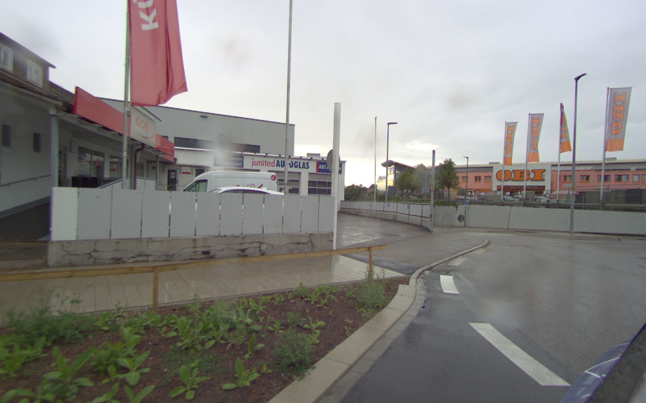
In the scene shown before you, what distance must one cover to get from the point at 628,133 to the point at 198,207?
3084 cm

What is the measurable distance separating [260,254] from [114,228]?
302 cm

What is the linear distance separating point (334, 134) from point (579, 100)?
16.8 m

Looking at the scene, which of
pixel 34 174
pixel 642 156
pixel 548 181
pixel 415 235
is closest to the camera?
pixel 34 174

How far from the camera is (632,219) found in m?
24.3

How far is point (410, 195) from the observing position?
231ft

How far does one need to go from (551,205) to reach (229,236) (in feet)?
108

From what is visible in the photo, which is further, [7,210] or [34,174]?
[34,174]

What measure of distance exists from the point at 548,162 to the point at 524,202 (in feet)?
130

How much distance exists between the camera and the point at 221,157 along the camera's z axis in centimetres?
2937

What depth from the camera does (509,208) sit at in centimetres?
3633

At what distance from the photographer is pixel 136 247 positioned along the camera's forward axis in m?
6.71

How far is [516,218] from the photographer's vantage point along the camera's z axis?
116 ft

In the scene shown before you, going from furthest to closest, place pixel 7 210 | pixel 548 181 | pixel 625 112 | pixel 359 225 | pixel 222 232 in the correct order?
pixel 548 181 → pixel 625 112 → pixel 359 225 → pixel 7 210 → pixel 222 232

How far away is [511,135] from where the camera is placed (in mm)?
37488

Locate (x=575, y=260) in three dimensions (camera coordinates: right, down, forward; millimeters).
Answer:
(6940, 1554, 10095)

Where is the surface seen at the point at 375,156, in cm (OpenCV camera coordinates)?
(391, -326, 2666)

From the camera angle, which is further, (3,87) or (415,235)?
(415,235)

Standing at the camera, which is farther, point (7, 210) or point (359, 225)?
point (359, 225)

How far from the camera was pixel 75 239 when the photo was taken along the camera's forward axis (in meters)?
6.20

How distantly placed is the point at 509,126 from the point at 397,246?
108ft

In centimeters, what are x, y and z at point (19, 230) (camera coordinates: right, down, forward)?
(-768, 72, 875)

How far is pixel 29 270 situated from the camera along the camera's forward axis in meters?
5.72
